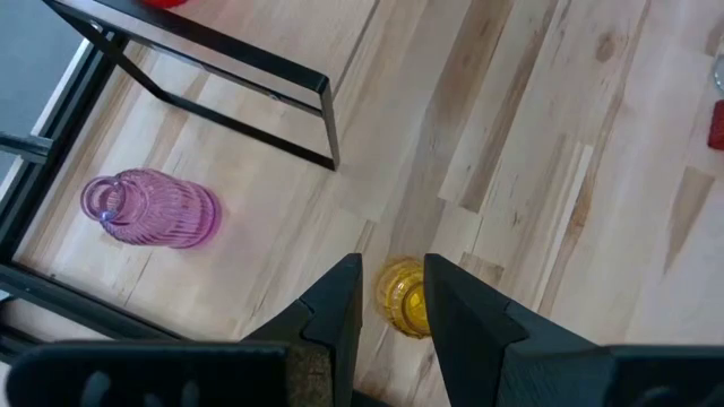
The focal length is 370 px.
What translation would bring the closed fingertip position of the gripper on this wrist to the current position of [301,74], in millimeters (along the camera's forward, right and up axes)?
(85, -43, 90)

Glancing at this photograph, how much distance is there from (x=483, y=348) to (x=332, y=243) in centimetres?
30.1

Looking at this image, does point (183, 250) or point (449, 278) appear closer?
point (449, 278)

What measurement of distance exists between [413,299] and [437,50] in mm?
270

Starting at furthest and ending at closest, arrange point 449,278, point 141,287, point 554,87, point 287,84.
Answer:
point 554,87 > point 141,287 > point 287,84 > point 449,278

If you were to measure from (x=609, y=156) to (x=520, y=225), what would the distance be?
0.12 meters

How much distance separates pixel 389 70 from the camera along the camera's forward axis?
385mm

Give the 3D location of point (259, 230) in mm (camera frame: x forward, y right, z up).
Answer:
(363, -104, -23)

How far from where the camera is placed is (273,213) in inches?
14.38

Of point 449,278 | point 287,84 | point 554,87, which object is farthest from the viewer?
point 554,87

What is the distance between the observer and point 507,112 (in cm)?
38.1

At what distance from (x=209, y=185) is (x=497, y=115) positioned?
0.30 metres

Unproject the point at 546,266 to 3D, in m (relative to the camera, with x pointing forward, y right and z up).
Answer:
(0.361, 0.181, -0.059)

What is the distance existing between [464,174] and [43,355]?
14.42 inches

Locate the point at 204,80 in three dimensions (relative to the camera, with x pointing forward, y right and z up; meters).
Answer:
(0.382, -0.168, 0.132)

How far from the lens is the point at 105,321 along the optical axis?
334 mm

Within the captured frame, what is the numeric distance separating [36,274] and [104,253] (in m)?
0.07

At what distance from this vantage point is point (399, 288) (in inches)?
10.50

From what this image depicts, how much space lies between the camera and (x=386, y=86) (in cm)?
38.3

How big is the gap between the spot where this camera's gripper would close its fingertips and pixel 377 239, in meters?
0.25

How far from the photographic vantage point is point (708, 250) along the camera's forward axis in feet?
1.20

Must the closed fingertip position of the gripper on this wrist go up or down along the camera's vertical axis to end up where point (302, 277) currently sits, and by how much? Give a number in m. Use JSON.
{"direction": "down", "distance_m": 0.050}

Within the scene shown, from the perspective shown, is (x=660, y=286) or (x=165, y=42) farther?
(x=660, y=286)

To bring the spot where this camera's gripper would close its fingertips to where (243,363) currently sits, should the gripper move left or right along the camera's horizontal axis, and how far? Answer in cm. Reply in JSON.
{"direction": "left", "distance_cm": 2.1}

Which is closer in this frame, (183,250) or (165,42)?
(165,42)

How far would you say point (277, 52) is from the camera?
23.0 cm

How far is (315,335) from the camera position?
0.200ft
